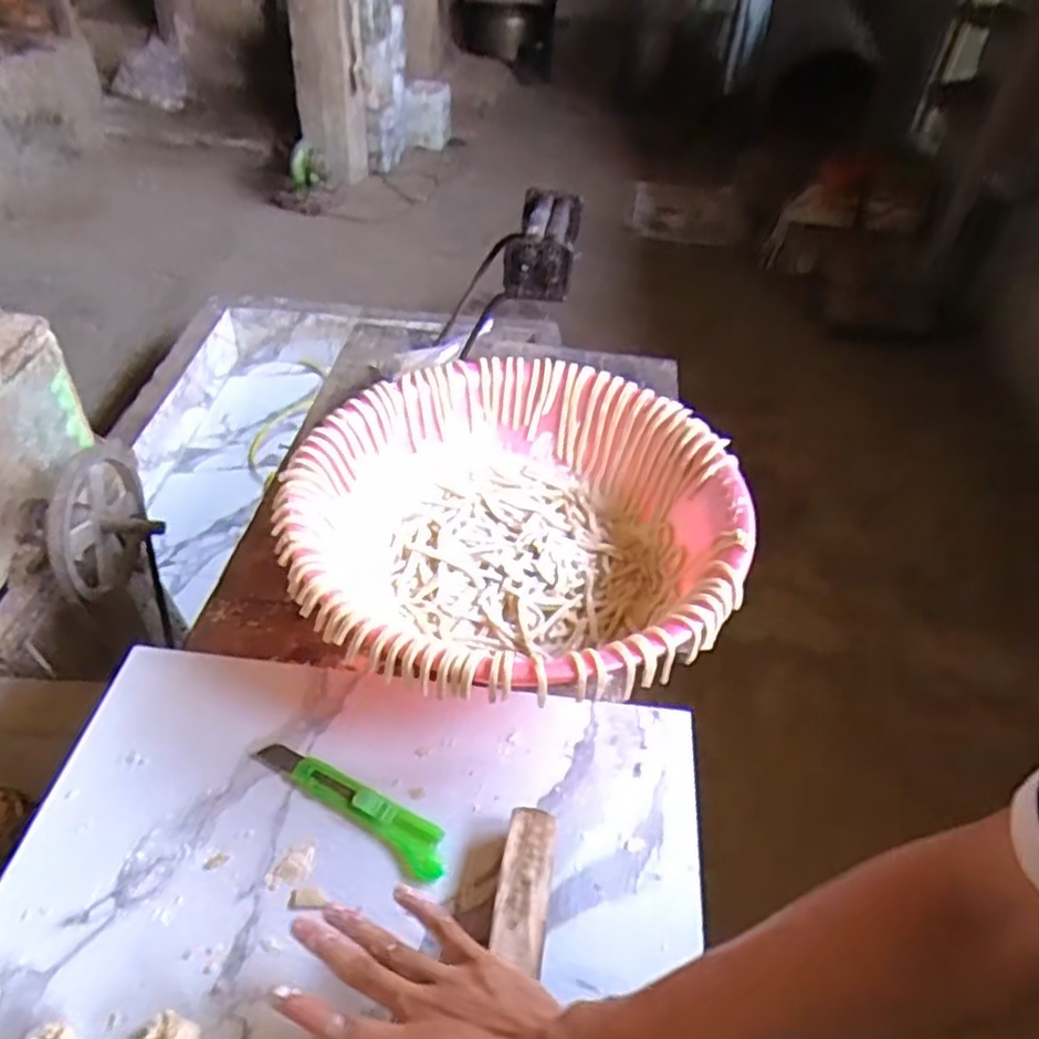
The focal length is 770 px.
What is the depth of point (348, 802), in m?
0.586
